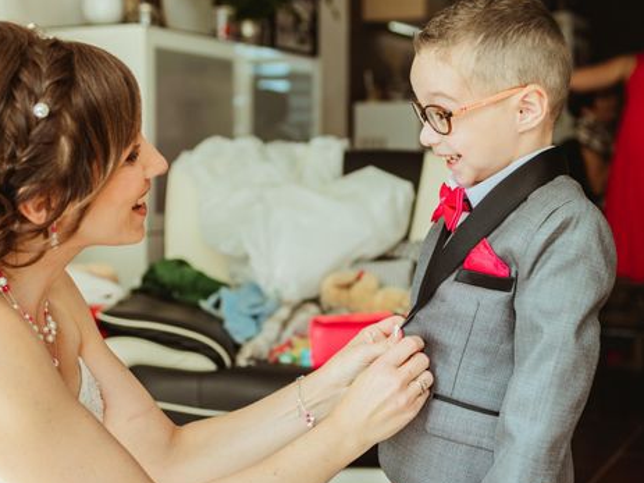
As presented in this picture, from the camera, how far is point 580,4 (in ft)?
29.3

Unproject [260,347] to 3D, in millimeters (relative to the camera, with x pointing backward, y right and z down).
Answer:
(-2883, -169, 291)

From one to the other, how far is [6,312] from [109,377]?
0.41 meters

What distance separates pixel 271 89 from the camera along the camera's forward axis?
4.69 m

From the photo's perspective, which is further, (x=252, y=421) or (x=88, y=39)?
(x=88, y=39)

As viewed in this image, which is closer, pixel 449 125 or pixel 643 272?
pixel 449 125

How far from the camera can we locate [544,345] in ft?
4.10

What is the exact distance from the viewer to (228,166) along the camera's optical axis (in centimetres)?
353

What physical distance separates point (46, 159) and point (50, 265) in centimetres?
22

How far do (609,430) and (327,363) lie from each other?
2.70m

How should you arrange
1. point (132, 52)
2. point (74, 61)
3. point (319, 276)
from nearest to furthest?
point (74, 61)
point (319, 276)
point (132, 52)

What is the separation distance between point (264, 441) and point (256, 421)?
32 millimetres

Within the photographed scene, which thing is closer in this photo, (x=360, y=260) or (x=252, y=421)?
(x=252, y=421)

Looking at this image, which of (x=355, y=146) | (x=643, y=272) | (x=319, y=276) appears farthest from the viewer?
(x=355, y=146)

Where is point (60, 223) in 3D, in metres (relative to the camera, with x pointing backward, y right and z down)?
(-1.23, -0.31, -0.02)

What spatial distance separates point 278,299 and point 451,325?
1806 mm

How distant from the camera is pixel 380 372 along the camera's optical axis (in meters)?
1.28

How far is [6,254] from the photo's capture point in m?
1.22

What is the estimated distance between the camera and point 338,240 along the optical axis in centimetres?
318

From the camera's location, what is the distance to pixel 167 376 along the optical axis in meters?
2.70

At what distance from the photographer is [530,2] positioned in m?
1.37

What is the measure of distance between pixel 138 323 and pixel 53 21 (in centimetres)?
164

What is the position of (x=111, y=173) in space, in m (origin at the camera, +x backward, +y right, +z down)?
(-1.22, -0.24, -0.08)
